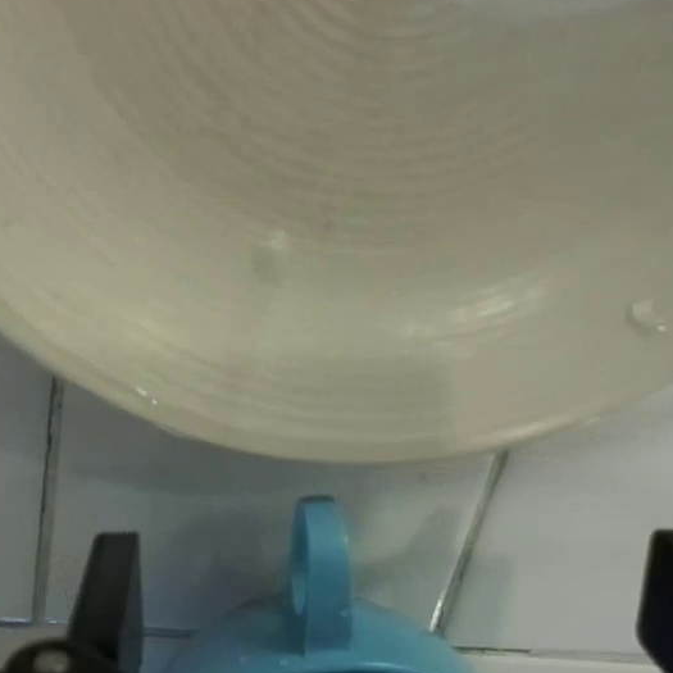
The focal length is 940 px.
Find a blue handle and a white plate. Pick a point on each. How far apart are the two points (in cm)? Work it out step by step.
Blue handle: at (321, 562), depth ≈ 19.6 cm
White plate: at (372, 219), depth ≈ 19.4 cm
Gap in the image plane ≈ 7.2 cm
Depth gap = 19.6 − 19.4 = 0.2 cm
Distance = √(gap in the image plane² + depth gap²) = √(7.2² + 0.2²) = 7.2 cm
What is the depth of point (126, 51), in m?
0.175
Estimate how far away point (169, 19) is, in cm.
17.3
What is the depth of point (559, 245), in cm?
19.5
